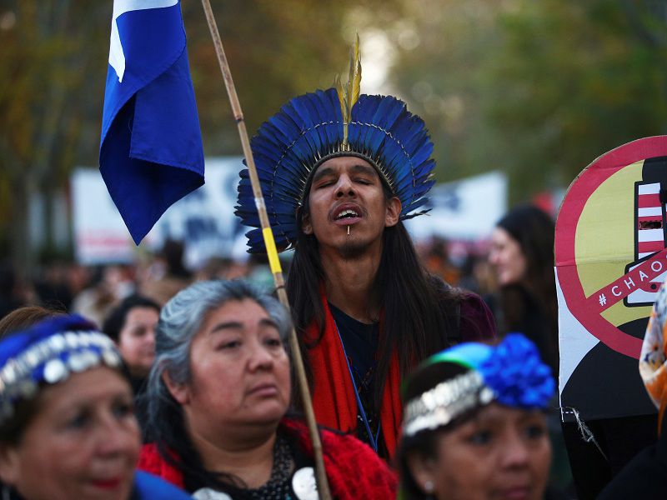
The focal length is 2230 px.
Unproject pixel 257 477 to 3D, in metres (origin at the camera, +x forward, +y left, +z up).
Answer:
(6.78, 0.23, -0.69)

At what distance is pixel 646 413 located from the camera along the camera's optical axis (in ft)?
24.9

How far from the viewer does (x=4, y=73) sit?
33.9 m

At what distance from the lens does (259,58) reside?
171 feet

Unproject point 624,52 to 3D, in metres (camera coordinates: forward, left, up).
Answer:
(42.06, -5.51, 3.73)

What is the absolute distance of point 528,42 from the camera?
43.8 m

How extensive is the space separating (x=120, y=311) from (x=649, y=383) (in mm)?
7032

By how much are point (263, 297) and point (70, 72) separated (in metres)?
32.9

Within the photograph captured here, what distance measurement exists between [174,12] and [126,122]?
0.52 meters

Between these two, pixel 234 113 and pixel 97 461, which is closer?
pixel 97 461

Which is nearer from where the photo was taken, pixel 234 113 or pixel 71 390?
pixel 71 390

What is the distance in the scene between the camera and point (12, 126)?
38.0m

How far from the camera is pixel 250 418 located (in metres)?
6.54

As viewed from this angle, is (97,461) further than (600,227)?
No

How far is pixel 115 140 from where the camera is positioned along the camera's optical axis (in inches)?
370

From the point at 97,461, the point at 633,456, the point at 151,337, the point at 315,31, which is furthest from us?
the point at 315,31

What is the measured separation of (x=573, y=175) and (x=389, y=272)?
141 feet

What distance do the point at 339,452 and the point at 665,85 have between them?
25795 millimetres

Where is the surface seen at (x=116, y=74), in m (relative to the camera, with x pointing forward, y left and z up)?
(9.19, 0.90, 0.72)

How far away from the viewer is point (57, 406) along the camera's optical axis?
5.32 m

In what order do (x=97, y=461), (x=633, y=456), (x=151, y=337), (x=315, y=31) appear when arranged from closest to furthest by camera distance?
(x=97, y=461)
(x=633, y=456)
(x=151, y=337)
(x=315, y=31)

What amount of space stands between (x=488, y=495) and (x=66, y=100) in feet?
123

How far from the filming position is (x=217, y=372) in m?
6.58
